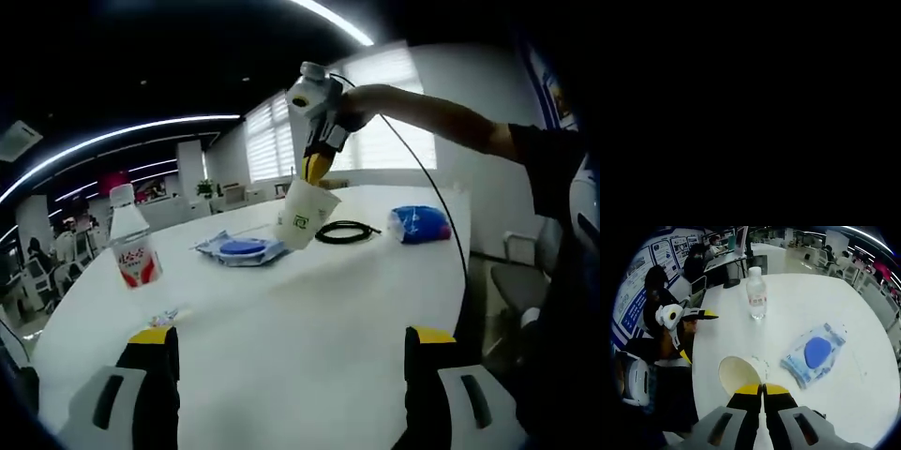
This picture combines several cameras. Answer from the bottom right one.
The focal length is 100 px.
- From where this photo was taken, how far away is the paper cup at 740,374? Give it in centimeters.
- About 12.5 centimeters
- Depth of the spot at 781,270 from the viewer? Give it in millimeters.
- About 1623 millimeters
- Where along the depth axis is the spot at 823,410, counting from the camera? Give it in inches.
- About 7.2 inches
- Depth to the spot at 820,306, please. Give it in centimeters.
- About 36.9 centimeters
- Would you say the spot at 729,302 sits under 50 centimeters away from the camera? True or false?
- True
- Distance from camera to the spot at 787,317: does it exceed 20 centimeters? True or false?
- True
